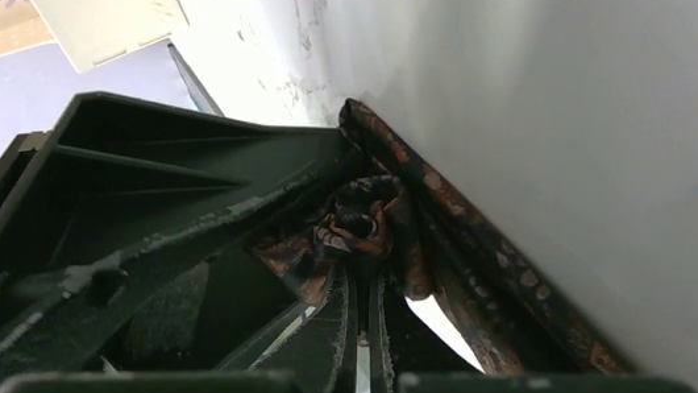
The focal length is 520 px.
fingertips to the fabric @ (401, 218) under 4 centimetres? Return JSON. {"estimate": true}
